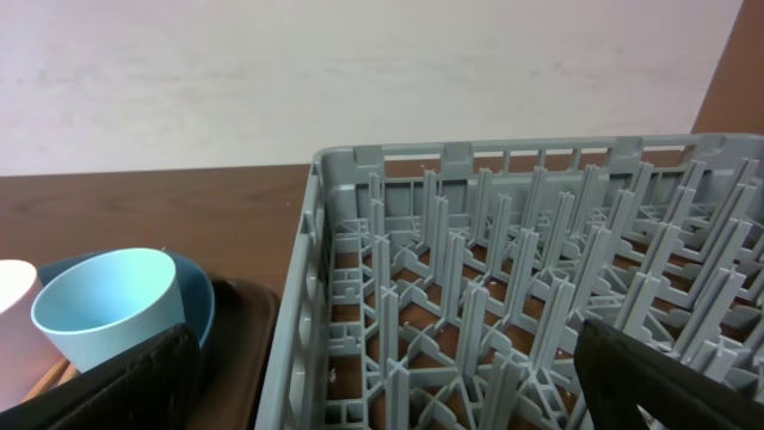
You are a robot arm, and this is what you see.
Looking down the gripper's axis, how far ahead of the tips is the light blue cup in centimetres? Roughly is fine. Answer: 15 centimeters
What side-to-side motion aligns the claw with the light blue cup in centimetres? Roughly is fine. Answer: 19 centimeters to the left
